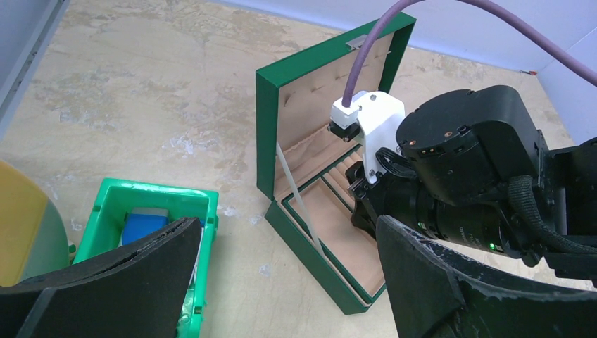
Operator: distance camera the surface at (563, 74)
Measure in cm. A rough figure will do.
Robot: 80 centimeters.
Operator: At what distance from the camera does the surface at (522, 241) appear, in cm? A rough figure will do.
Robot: 20 centimeters.
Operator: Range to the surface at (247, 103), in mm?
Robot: 511 millimeters.
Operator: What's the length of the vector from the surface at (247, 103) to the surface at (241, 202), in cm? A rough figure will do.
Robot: 18 centimeters.
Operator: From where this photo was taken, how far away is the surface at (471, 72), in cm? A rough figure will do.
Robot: 75 centimeters.
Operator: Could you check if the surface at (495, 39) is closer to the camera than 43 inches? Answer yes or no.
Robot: Yes.
